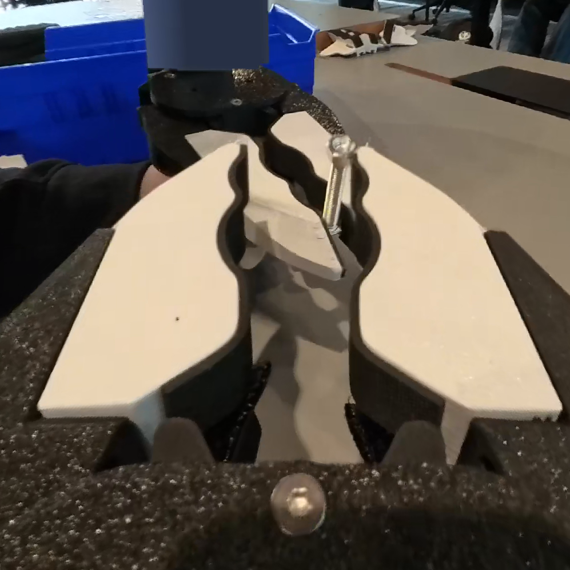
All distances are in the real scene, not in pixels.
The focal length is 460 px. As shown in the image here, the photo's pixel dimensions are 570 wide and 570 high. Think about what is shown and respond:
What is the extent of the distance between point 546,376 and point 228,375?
0.05 m

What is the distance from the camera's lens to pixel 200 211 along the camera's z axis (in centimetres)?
9.8

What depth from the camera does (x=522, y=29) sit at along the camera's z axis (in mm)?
1945

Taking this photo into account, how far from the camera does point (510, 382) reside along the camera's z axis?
0.07m

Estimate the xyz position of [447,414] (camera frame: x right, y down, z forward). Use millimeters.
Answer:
(22, 16, 67)

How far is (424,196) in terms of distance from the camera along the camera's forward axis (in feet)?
0.33

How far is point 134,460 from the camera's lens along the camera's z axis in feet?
0.23

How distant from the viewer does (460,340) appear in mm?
73

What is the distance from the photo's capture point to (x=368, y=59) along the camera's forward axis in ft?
2.15

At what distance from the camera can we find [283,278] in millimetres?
280

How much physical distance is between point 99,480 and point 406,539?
0.03m

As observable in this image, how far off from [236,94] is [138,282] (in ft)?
0.55

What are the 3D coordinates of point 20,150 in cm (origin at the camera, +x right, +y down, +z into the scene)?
(-23.1, -12.1, 39.3)

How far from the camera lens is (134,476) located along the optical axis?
0.187ft

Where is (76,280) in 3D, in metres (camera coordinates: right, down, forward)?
(-0.037, -0.002, 0.084)

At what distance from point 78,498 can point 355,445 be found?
0.517 feet
